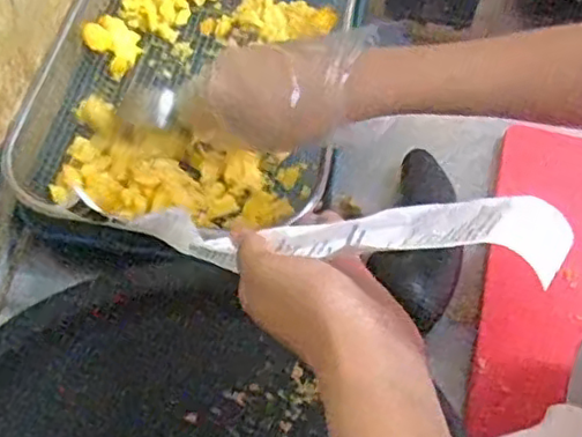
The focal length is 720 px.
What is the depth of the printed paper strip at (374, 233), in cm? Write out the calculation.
Opposite edges: (107, 217), (572, 245)
Physical size: about 23.7 cm
Size in the image = sqrt((572 - 107)^2 + (245 - 217)^2) = 466 px
Distance from the camera = focal length * physical size / size in the image = 720 * 23.7 / 466 = 36.6 cm
